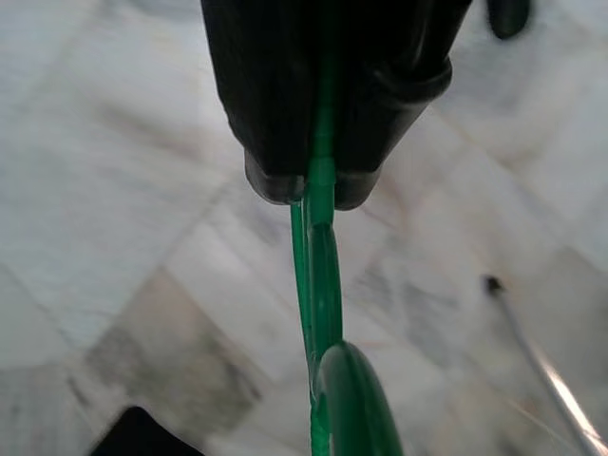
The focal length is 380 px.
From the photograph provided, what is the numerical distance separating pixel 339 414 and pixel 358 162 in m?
0.044

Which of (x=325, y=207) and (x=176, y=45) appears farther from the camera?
(x=176, y=45)

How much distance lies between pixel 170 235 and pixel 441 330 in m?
0.528

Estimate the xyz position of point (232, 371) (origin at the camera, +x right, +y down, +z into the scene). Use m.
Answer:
(-0.136, 0.262, 0.719)

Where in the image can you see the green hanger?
(323, 314)

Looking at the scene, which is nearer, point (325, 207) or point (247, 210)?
point (325, 207)

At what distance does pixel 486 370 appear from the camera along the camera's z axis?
29.75 inches

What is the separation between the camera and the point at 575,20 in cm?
61.4

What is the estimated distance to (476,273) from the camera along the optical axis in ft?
2.277

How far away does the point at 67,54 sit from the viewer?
617 millimetres

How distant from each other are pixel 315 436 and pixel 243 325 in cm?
62.3

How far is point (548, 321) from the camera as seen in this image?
745 mm

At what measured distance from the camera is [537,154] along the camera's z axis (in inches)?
25.70

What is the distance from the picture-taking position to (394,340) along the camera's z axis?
28.14 inches

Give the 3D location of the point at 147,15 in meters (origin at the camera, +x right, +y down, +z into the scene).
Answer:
(-0.249, -0.347, 0.601)

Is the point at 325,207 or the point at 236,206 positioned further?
the point at 236,206

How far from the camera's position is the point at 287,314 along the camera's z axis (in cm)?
69.4

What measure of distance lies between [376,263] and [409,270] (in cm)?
6.2
